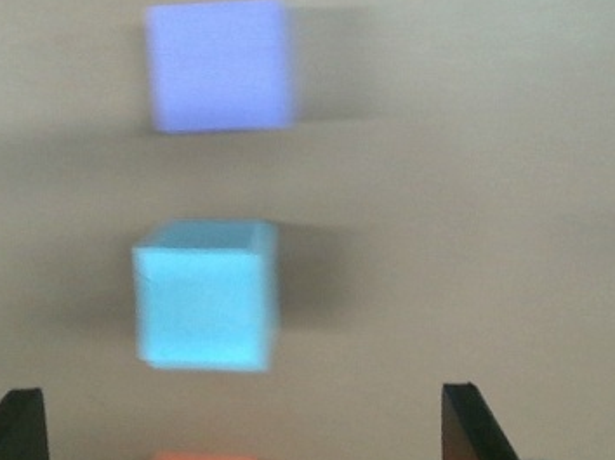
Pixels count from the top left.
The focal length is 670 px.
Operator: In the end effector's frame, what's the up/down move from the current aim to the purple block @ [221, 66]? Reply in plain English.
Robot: In the gripper's own frame, the purple block @ [221, 66]'s up/down displacement from the approach line is 8.2 cm up.
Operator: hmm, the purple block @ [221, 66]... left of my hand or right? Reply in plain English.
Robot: Aligning the TCP with the purple block @ [221, 66] requires a shift to the left.
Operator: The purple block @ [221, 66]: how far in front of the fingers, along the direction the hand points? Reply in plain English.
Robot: Along the tool axis, the purple block @ [221, 66] sits beyond the tool tip by 16.1 cm.
